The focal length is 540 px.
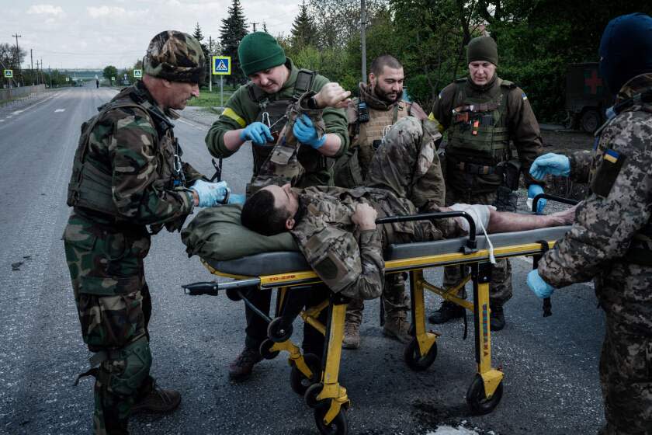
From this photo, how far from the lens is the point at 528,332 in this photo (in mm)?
4047

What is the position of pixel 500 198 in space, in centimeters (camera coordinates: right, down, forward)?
(144, -16, 449)

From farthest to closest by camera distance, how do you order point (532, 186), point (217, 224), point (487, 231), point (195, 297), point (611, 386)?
1. point (195, 297)
2. point (532, 186)
3. point (487, 231)
4. point (217, 224)
5. point (611, 386)

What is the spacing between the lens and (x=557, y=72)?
20906 millimetres

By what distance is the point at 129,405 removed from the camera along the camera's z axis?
2658 millimetres

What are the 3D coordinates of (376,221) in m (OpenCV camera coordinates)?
(0.25, 0.02, 2.74)

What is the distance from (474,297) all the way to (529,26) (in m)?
13.2

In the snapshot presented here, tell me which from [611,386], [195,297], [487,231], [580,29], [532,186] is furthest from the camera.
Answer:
[580,29]

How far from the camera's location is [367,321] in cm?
432

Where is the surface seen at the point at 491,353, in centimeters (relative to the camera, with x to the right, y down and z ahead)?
(114, 94, 376)

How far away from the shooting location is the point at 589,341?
12.7 ft

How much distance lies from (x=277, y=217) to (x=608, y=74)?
156 centimetres

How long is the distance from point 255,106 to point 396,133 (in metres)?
0.96

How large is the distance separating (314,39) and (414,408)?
4311 cm

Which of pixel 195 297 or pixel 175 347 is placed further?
pixel 195 297

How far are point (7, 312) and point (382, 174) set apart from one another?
3.22m

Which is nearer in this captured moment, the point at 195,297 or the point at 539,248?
the point at 539,248

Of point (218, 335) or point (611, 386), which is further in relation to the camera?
point (218, 335)

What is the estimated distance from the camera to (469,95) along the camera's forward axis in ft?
14.3

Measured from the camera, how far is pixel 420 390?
3.32 metres

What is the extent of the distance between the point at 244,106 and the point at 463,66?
56.9ft

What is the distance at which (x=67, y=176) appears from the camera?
1030 centimetres

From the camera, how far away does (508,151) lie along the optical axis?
4.42 meters
